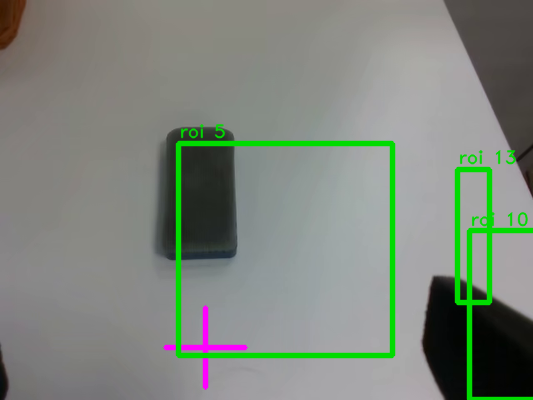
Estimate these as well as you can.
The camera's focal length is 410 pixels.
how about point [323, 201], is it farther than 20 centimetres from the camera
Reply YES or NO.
YES
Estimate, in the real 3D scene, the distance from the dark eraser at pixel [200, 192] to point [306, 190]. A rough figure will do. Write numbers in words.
Ten centimetres
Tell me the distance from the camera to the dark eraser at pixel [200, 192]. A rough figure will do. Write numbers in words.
Thirty-six centimetres
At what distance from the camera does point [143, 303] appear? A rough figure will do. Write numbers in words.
Thirty-three centimetres
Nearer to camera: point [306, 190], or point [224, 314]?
Point [224, 314]
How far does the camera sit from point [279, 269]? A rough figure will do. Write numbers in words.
Thirty-five centimetres
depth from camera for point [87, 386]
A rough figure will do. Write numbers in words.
Twenty-nine centimetres
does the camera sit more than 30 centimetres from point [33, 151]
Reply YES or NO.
YES
